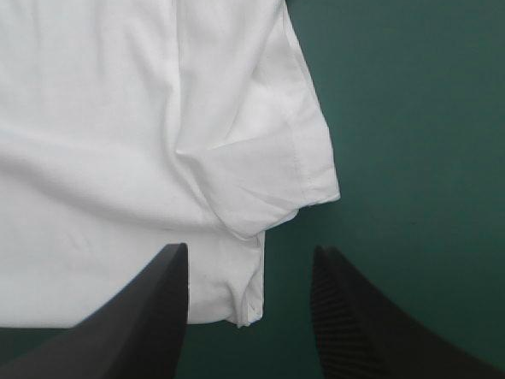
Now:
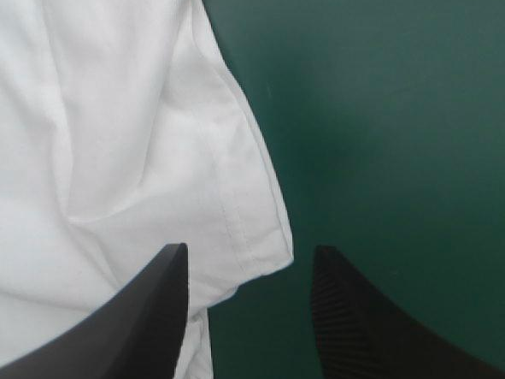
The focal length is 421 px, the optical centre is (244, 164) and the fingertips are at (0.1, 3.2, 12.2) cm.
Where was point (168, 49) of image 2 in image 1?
[265, 36]
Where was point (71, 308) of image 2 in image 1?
[161, 229]
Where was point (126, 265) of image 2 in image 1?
[218, 185]
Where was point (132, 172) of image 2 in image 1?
[225, 122]
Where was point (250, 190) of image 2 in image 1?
[312, 138]
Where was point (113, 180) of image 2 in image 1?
[213, 125]
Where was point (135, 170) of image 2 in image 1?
[227, 121]
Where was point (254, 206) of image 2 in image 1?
[315, 149]
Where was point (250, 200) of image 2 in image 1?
[312, 145]
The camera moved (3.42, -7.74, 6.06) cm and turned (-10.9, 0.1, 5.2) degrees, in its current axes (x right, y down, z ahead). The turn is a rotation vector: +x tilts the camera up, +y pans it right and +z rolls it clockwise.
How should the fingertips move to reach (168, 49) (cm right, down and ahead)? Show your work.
Match in image 1: (265, 36)
Lens distortion: small
With the camera's turn undone = (265, 36) rotated by (10.9, -0.1, -5.2) degrees = (249, -59)
Disparity in y = -59 - 49 = -108 px
Pixels from centre = -59 - 164 = -223 px
Depth = (focal length × move down - pixels from centre × move ahead) / disparity = (421 × (-7.74) - (-223) × 6.06) / (-108) = (-3258.54 - (-1351.38)) / (-108) = -1907.16 / (-108) = 17.7 cm
Right of the camera = (x - centre x) × depth / focal length = (168 - 244) × 17.7 / 421 = -3.2 cm
Down from the camera = (y - centre y) × depth / focal length = (49 - 164) × 17.7 / 421 = -4.8 cm
Offset = (right, down, depth) - fingertips = (-3.2, -4.8, 17.7) - (0.1, 3.2, 12.2) = (-3.3, -8.0, 5.5) cm
Would closing now pinch that exact spot? no
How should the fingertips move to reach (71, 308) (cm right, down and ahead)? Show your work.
Match in image 1: (161, 229)
Lens distortion: small
With the camera's turn undone = (161, 229) rotated by (10.9, -0.1, -5.2) degrees = (164, 156)
Disparity in y = 156 - 308 = -152 px
Pixels from centre = 156 - 164 = -8 px
Depth = (focal length × move down - pixels from centre × move ahead) / disparity = (421 × (-7.74) - (-8) × 6.06) / (-152) = (-3258.54 - (-48.48)) / (-152) = -3210.06 / (-152) = 21.1 cm
Right of the camera = (x - centre x) × depth / focal length = (71 - 244) × 21.1 / 421 = -8.7 cm
Down from the camera = (y - centre y) × depth / focal length = (308 - 164) × 21.1 / 421 = 7.2 cm
Offset = (right, down, depth) - fingertips = (-8.7, 7.2, 21.1) - (0.1, 3.2, 12.2) = (-8.8, 4.0, 8.9) cm
Would closing now pinch that exact spot? no
